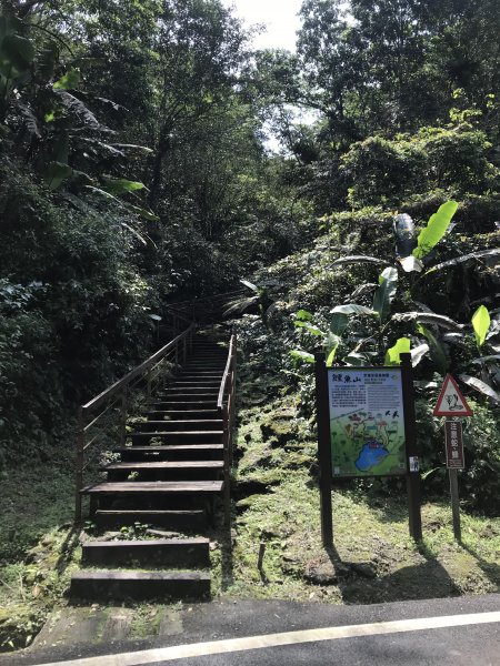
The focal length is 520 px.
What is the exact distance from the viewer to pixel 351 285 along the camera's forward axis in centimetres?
1103

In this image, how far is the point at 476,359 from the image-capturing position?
7.62 meters

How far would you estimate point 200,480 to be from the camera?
6039 millimetres

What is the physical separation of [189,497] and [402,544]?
2192 millimetres

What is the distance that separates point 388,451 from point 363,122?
2267 centimetres

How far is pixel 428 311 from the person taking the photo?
837cm

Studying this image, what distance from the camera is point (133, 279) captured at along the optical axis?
1066 cm

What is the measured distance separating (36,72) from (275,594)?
11.1 meters

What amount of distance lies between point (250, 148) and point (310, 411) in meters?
18.9

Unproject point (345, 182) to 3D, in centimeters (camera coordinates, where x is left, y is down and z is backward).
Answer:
(-321, -508, -1742)

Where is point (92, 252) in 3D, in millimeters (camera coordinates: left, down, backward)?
(2713, -1390, -8906)

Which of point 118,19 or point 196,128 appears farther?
point 196,128

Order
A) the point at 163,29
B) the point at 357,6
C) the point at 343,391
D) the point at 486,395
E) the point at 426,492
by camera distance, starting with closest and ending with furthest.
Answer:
the point at 343,391
the point at 426,492
the point at 486,395
the point at 163,29
the point at 357,6

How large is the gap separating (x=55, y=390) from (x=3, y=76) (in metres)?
5.95

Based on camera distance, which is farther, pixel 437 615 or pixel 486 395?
pixel 486 395

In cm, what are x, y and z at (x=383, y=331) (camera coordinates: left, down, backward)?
(-219, -3, -845)

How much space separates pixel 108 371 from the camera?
30.5ft

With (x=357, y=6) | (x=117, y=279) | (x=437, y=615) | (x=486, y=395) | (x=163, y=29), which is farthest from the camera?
(x=357, y=6)

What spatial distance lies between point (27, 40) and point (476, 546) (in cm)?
1037

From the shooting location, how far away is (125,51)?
1616cm

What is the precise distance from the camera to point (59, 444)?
25.4ft

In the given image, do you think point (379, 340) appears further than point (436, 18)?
No

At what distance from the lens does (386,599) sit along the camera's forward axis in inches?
160
